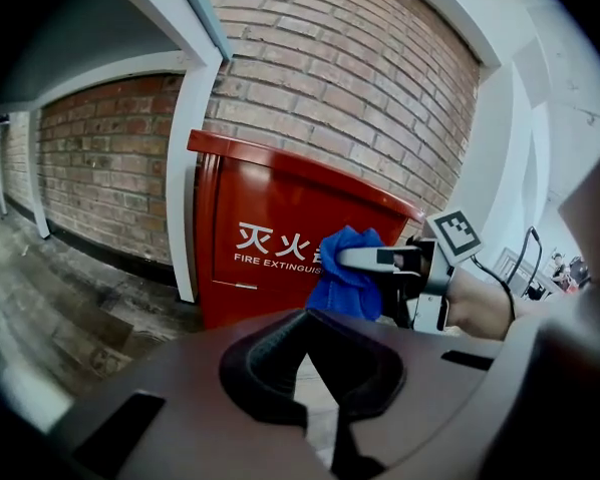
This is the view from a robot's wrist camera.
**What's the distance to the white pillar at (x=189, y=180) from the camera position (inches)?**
approximately 12.2 inches

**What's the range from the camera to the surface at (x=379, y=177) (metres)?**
approximately 0.431 metres

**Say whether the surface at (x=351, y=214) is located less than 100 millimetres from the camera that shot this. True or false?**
false

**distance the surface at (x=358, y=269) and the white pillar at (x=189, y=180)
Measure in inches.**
approximately 16.1 inches

